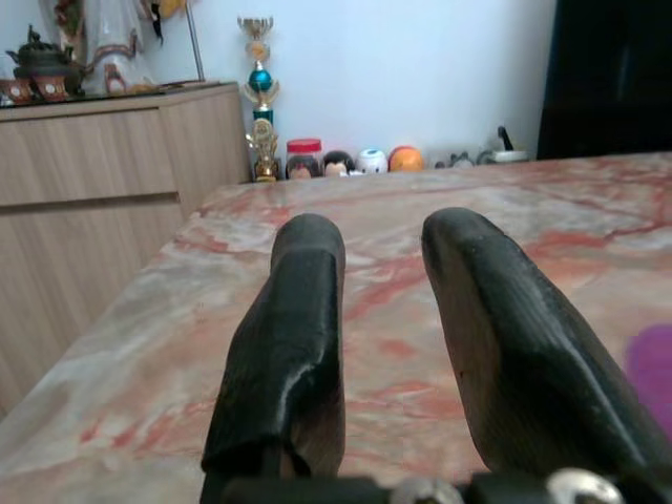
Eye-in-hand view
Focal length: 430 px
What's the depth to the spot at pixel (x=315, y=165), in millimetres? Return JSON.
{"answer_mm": 1188}
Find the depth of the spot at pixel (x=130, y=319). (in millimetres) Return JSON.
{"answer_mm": 360}
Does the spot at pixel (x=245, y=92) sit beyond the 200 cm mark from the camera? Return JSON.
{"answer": false}
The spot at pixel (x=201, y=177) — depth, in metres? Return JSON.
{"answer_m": 0.866}
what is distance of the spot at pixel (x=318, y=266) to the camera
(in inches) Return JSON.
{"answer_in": 3.0}
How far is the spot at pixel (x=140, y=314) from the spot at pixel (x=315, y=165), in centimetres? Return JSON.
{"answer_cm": 87.9}
